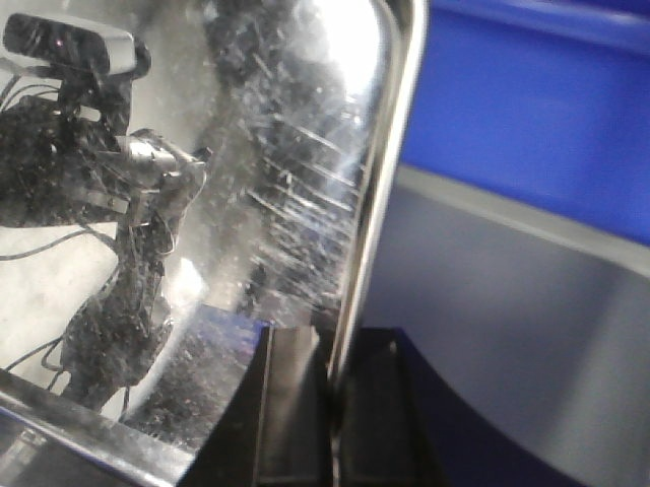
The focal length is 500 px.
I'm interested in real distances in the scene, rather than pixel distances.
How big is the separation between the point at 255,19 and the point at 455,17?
0.779ft

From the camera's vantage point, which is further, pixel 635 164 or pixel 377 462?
pixel 635 164

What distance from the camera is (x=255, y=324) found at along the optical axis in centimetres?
13.3

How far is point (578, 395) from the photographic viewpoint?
1.036 ft

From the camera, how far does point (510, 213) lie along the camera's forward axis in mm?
396

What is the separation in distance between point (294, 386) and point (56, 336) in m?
0.103

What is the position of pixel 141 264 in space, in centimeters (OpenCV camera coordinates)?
(-5.3, 1.0, 14.6)

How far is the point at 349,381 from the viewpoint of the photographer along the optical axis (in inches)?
3.71

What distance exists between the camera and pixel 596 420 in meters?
0.306

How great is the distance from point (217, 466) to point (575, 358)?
0.307 meters

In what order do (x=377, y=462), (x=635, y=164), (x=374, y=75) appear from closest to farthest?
(x=377, y=462) < (x=374, y=75) < (x=635, y=164)

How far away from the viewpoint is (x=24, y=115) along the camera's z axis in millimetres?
156

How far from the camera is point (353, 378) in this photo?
0.094 metres

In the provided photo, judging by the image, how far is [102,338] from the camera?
150 millimetres

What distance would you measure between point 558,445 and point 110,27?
1.091 ft

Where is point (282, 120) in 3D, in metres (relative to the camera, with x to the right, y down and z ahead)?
(-0.010, -0.027, 0.125)

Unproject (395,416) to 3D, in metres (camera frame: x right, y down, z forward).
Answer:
(0.012, 0.031, 0.083)

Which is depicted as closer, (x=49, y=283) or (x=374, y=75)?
(x=374, y=75)

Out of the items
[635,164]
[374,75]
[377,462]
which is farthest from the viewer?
[635,164]

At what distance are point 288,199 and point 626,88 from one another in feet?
0.985

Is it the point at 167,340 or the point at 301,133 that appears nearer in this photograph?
the point at 301,133

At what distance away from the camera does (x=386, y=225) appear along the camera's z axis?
38.6 cm
